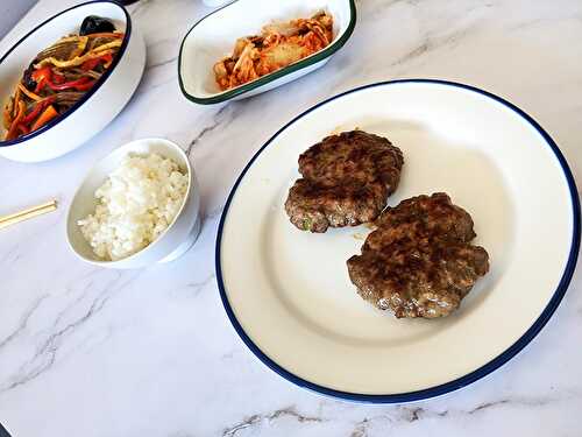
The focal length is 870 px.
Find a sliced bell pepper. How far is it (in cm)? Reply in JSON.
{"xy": [72, 84], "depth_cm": 85.3}
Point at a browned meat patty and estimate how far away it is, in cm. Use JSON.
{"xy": [419, 259], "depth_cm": 61.8}
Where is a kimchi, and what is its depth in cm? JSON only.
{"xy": [274, 49], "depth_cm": 80.2}
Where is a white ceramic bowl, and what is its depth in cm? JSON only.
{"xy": [168, 239], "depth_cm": 68.0}
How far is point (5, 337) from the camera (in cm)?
72.8
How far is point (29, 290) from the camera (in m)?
0.753
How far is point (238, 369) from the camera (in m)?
0.642
